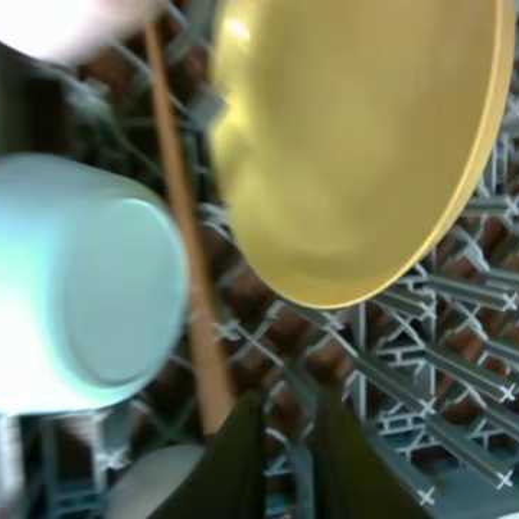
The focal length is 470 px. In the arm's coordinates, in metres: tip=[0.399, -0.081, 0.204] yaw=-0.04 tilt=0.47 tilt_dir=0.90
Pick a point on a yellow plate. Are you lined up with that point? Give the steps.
Yellow plate: pixel (362, 81)
Going straight down, the gripper lands at: (200, 313)
Offset right in the image ~ 0.061 m
Offset up in the image ~ 0.102 m
Image right, in the arm's axes = (cos(yaw), sin(yaw)) = (cos(-0.04), sin(-0.04)) = (0.999, -0.040)
Image up, in the arm's axes = (-sin(yaw), cos(yaw)) = (0.040, 0.999)
Move = offset right * image right + offset up * image up = 0.061 * (0.999, -0.040) + 0.102 * (0.040, 0.999) = (0.065, 0.099) m
New position = tip + move = (0.399, -0.081) + (0.065, 0.099) = (0.464, 0.018) m
Length of the move = sqrt(0.065**2 + 0.099**2) = 0.118 m
Lined up (within 0.02 m)? 0.118 >= 0.02, so no
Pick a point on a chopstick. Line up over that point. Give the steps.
Chopstick: pixel (208, 355)
Going straight down, the gripper lands at: (200, 313)
Offset right in the image ~ 0.003 m
Offset up in the image ~ -0.020 m
Image right, in the arm's axes = (cos(yaw), sin(yaw)) = (cos(-0.04), sin(-0.04)) = (0.999, -0.040)
Image up, in the arm's axes = (-sin(yaw), cos(yaw)) = (0.040, 0.999)
Move = offset right * image right + offset up * image up = 0.003 * (0.999, -0.040) + (-0.020) * (0.040, 0.999) = (0.002, -0.020) m
New position = tip + move = (0.399, -0.081) + (0.002, -0.020) = (0.401, -0.101) m
Length of the move = sqrt(0.002**2 + (-0.020)**2) = 0.02010 m
Lined up to begin with (within 0.02 m)? 0.02010 >= 0.02, so no
